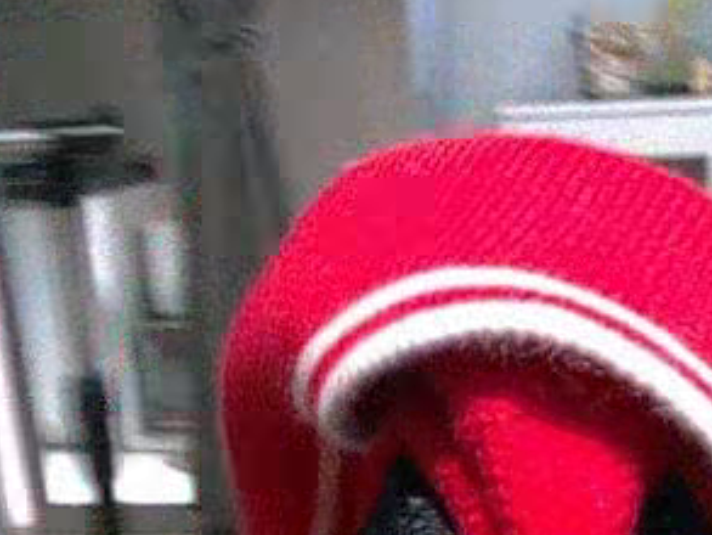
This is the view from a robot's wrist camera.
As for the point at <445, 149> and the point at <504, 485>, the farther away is the point at <445, 149>.
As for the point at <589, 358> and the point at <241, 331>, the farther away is the point at <241, 331>.
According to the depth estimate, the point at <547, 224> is 3.0 inches from the camera.
